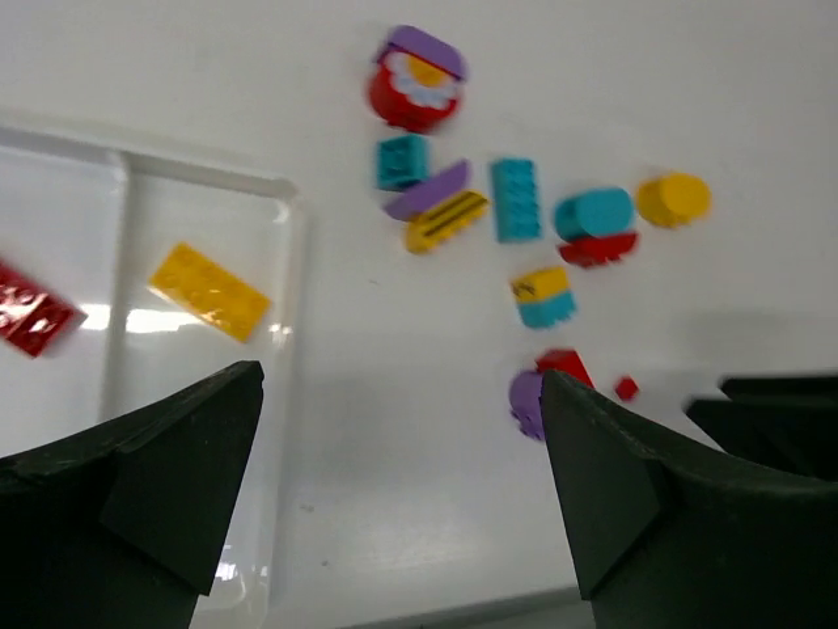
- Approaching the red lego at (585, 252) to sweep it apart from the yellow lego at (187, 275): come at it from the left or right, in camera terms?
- Left.
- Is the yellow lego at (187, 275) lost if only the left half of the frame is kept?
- No.
